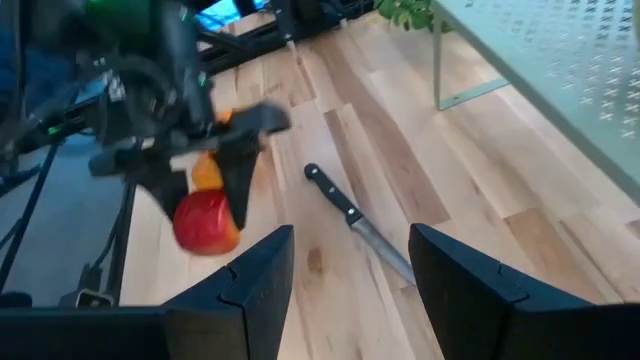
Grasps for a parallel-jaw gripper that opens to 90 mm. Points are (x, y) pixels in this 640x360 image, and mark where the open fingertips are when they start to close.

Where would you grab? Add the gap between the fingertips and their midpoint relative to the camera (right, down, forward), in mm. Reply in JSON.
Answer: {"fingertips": [[327, 212], [352, 192]], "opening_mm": 39, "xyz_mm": [17, 25, 387]}

